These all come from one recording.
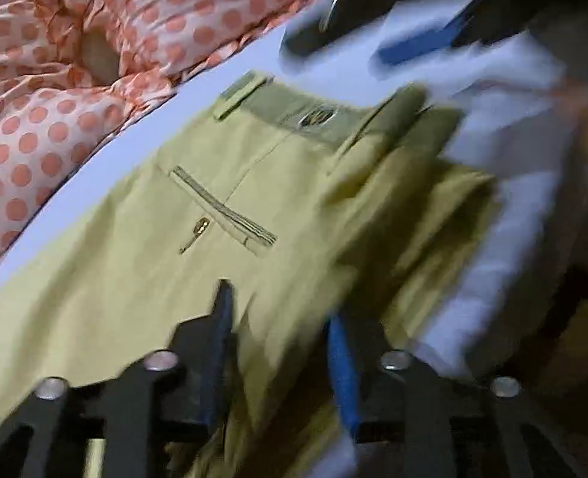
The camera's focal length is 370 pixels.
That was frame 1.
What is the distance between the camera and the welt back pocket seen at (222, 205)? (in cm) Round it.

It's about 20 centimeters away.

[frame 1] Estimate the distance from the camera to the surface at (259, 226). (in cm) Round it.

Around 18 centimeters.

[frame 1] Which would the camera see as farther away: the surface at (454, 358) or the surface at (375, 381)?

Looks like the surface at (454, 358).

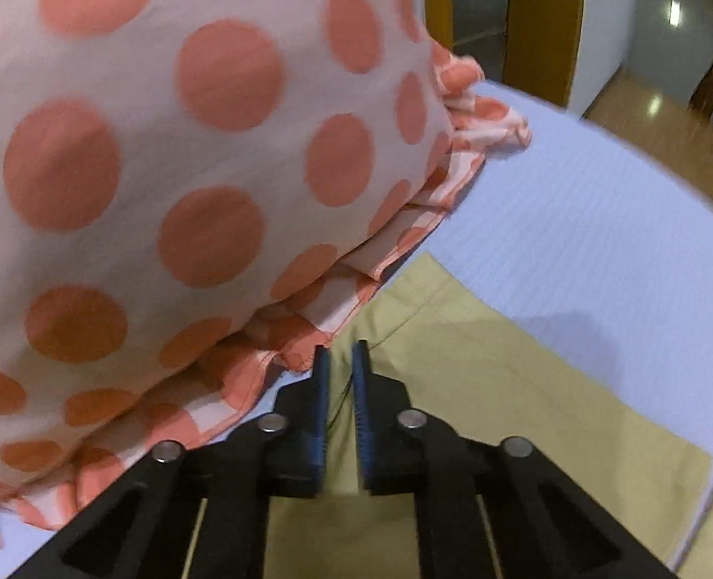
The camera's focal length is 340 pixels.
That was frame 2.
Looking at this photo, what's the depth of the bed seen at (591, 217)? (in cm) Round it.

About 12 centimeters from the camera.

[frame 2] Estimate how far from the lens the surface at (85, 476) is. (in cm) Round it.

Looks like 8 centimeters.

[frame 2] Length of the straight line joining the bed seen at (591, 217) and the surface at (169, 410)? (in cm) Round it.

Roughly 18 centimeters in a straight line.

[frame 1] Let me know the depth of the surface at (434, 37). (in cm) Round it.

Around 18 centimeters.

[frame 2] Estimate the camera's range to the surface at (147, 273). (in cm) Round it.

It's roughly 6 centimeters from the lens.

